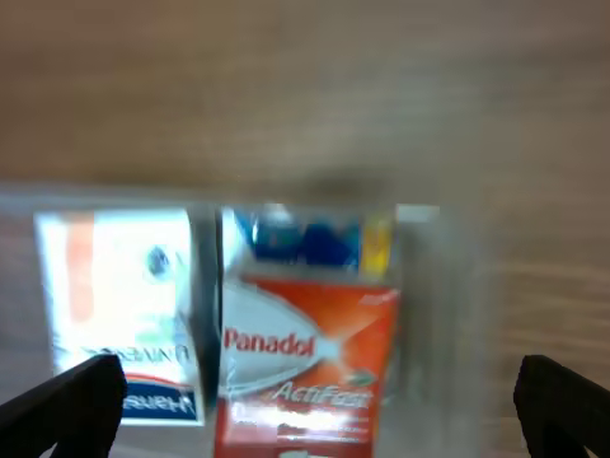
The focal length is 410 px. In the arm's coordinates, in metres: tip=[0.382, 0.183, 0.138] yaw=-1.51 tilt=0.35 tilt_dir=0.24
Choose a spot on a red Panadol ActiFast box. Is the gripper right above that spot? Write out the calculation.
Red Panadol ActiFast box: pixel (311, 336)
Where the gripper would land: (326, 297)
Error right in the picture ≈ -0.005 m
Error up in the picture ≈ -0.017 m
Picture right, in the arm's axes = (cos(yaw), sin(yaw)) = (cos(-1.51), sin(-1.51)) = (0.061, -0.998)
Picture up, in the arm's axes = (-sin(yaw), cos(yaw)) = (0.998, 0.061)
Move = error right × picture right + error up × picture up = -0.005 × (0.061, -0.998) + (-0.017) × (0.998, 0.061) = (-0.017, 0.004) m
New position = tip + move = (0.382, 0.183) + (-0.017, 0.004) = (0.365, 0.187) m
Distance to move = √((-0.017)² + 0.004²) = 0.017 m
Lined up (within 0.02 m)? 0.017 < 0.02, so yes
